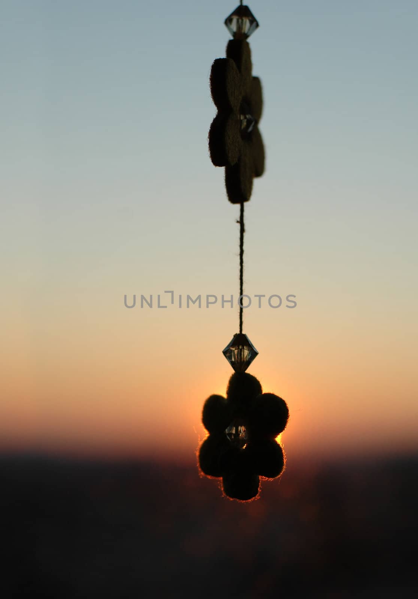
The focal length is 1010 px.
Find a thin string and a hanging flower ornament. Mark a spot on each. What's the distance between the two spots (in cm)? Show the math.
Thin string: pixel (241, 262), depth ~ 31.5 cm
Hanging flower ornament: pixel (245, 396), depth ~ 31.1 cm
Difference in the image plane ~ 4.1 cm
Depth difference = 31.5 - 31.1 = 0.4 cm
Distance = sqrt(difference in the image plane**2 + depth difference**2) = sqrt(4.1**2 + 0.4**2) = 4.1 cm
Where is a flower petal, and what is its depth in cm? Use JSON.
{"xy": [240, 176], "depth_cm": 31.2}
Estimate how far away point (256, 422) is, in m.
0.310
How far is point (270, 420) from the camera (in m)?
0.309
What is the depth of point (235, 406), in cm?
31.1
